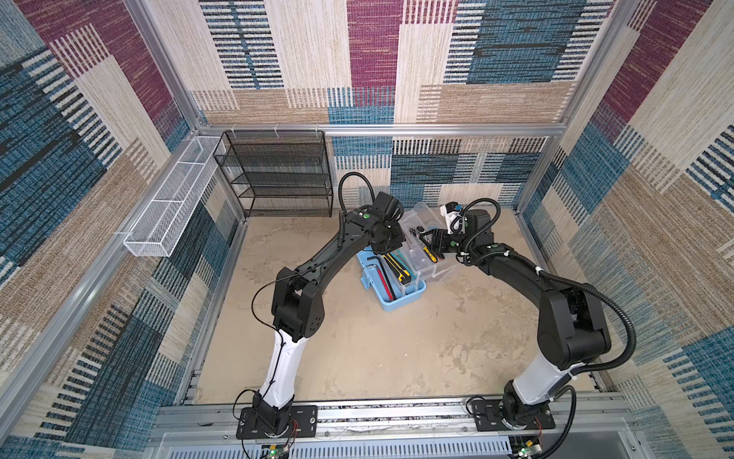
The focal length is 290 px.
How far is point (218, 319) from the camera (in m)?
0.948
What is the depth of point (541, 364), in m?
0.558
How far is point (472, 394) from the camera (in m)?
0.797
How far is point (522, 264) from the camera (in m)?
0.606
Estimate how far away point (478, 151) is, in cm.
107.0
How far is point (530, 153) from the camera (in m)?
1.076
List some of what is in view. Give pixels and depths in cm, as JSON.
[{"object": "white wire mesh basket", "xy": [196, 165], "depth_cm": 89.4}, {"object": "aluminium front rail", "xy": [429, 419], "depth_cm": 76.3}, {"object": "black wire mesh shelf", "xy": [273, 173], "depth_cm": 112.6}]
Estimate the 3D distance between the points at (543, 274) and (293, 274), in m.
0.482
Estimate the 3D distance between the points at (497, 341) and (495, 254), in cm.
36.8
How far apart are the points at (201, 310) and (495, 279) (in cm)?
101.1
